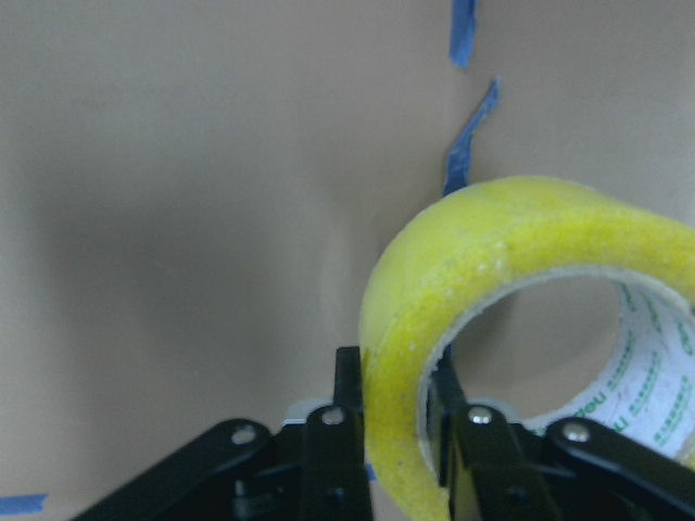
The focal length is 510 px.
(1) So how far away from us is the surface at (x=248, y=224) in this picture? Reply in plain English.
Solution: The surface at (x=248, y=224) has a depth from the camera of 192 mm.
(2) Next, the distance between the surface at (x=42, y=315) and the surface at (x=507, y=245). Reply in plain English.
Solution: The surface at (x=42, y=315) and the surface at (x=507, y=245) sit about 175 mm from each other.
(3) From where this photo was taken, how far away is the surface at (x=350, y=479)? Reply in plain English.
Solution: The camera sees the surface at (x=350, y=479) at a depth of 87 mm.
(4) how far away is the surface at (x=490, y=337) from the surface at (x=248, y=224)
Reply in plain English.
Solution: From the surface at (x=248, y=224) to the surface at (x=490, y=337) it is 112 mm.
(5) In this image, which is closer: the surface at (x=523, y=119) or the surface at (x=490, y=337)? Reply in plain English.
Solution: In the depth comparison of the surface at (x=523, y=119) and the surface at (x=490, y=337), the closer one is the surface at (x=523, y=119).
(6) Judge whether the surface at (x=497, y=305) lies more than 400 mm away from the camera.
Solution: no
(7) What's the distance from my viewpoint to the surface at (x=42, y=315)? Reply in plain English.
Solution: The camera is separated from the surface at (x=42, y=315) by 195 mm.
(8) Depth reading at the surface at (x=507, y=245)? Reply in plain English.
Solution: The distance from the camera to the surface at (x=507, y=245) is 120 mm.
